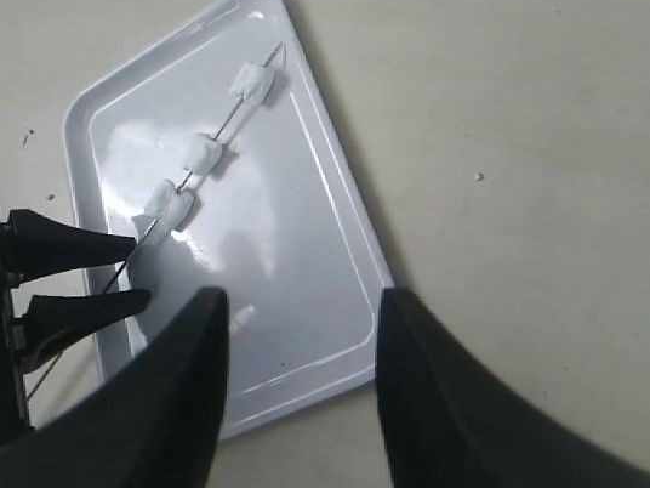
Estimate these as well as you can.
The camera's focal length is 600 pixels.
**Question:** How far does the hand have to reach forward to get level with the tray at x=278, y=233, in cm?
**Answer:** about 21.5 cm

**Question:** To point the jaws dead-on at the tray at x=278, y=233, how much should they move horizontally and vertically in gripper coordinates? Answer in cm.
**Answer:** left: 1.4 cm, then down: 8.5 cm

